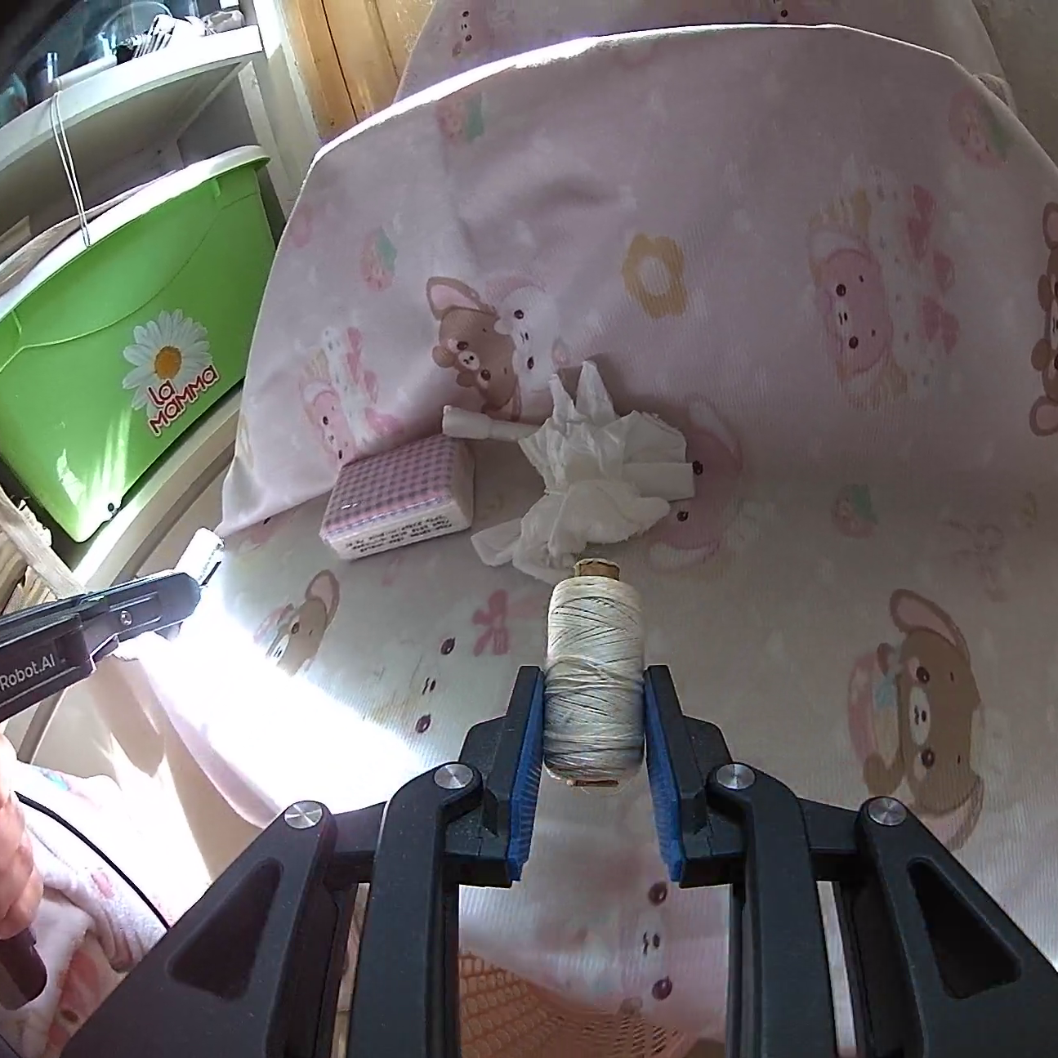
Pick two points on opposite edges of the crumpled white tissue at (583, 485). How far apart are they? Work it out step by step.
Physical size ≈ 8.4 cm
Opposite edges: (517, 569), (641, 413)
Size in the image = √((641 - 517)² + (569 - 413)²) = 199 px
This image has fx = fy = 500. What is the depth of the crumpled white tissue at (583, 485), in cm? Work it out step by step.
Distance = focal length · physical size / size in the image = 500 · 8.4 / 199 = 21.1 cm
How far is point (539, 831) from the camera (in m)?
0.136
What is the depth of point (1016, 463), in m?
0.164
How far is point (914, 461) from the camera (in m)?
0.185
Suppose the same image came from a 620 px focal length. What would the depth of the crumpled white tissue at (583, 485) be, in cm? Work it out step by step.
Distance = focal length · physical size / size in the image = 620 · 8.4 / 199 = 26.2 cm
